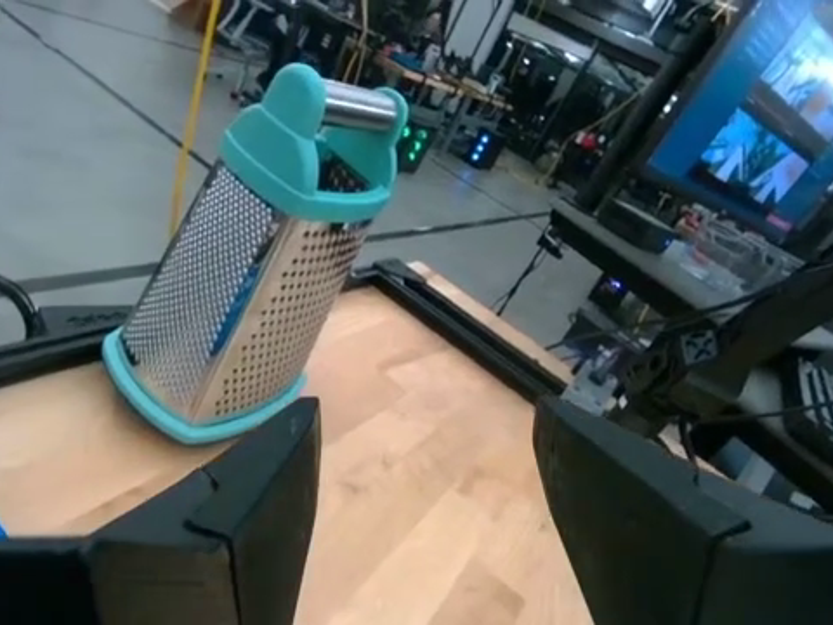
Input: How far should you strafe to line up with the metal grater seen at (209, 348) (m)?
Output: left 0.116 m
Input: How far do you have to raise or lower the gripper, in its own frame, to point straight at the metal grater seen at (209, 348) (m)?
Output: down 0.084 m
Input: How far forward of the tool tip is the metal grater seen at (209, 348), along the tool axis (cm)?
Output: 23.2 cm
